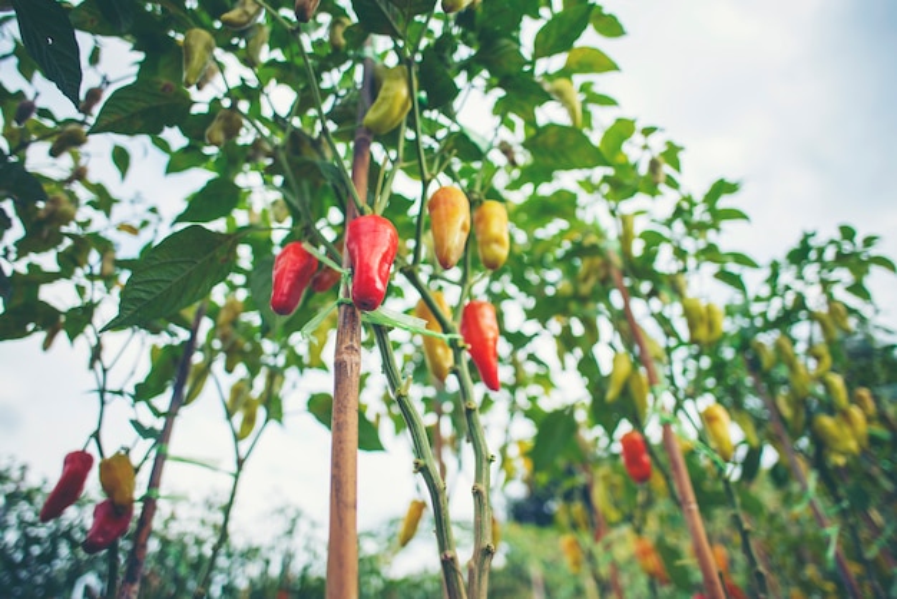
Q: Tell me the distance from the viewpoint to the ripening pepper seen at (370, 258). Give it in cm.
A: 36.1 cm
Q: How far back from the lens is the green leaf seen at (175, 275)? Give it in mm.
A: 453 mm
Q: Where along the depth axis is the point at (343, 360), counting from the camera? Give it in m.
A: 0.347 m
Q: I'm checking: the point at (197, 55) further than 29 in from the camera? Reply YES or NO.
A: NO
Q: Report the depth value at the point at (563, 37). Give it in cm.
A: 52.8 cm
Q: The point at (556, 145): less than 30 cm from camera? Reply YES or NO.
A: NO
